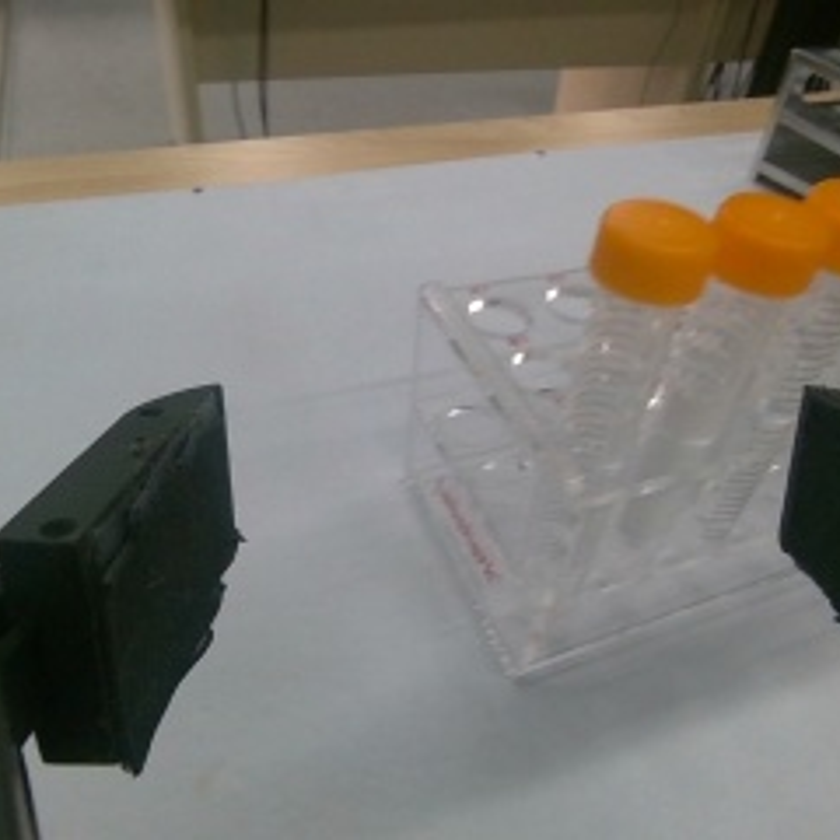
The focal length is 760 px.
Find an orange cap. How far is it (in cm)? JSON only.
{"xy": [656, 236], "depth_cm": 13.0}
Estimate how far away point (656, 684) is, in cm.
20.1
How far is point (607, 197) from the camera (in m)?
0.414
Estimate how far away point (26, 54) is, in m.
2.478
